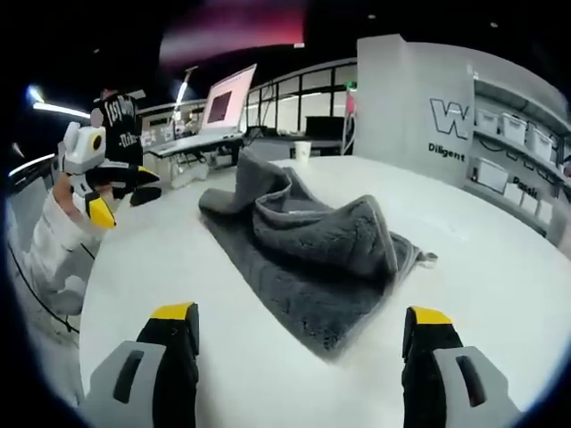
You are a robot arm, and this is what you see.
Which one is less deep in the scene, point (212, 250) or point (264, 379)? point (264, 379)
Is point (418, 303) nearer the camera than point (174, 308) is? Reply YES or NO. NO.
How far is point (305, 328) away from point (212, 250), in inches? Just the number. 7.0
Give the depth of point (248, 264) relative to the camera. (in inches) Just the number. 8.6
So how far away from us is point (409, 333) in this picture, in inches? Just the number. 2.6
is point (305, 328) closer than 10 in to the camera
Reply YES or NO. YES.
